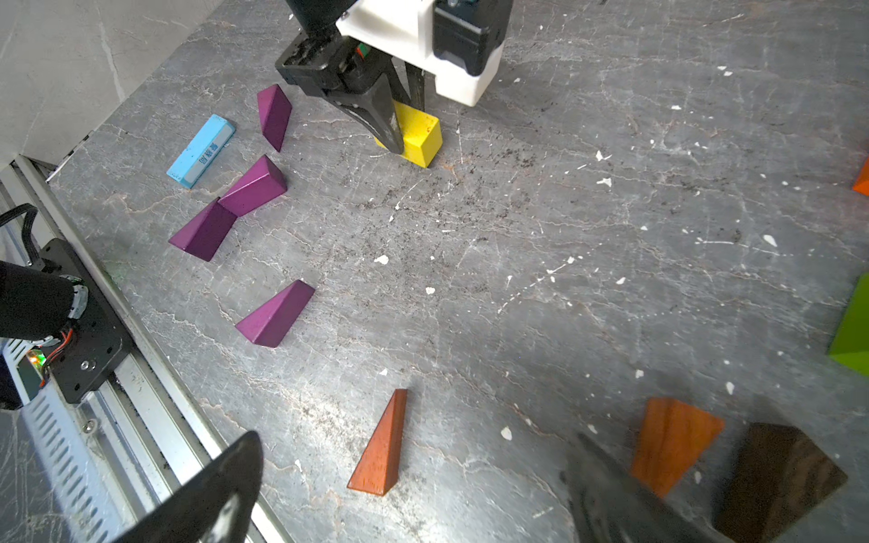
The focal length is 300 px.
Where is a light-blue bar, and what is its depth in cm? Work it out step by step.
Pixel: (202, 150)
Edges: (177, 182), (226, 119)
Apparent span = √((226 - 177)² + (182 - 119)²) = 80 px
Physical span ≈ 8.6 cm
Distance from the camera = focal length · physical span / apparent span = 300 · 8.6 / 80 = 32.2 cm
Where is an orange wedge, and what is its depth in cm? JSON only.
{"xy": [380, 446], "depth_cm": 19.7}
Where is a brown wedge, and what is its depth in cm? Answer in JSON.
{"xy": [780, 479], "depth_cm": 15.6}
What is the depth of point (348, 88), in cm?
20.0
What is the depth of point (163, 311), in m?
0.302
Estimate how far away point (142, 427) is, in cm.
27.2
